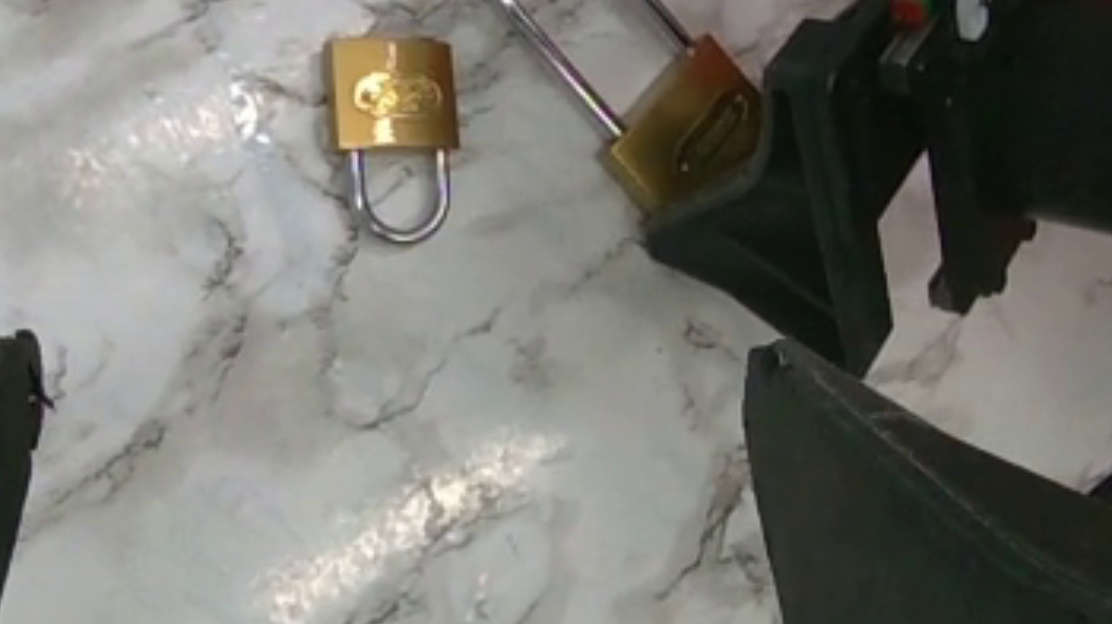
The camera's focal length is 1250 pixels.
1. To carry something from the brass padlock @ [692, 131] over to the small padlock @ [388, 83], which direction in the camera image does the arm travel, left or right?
left
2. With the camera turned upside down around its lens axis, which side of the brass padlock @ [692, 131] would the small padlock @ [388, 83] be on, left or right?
right
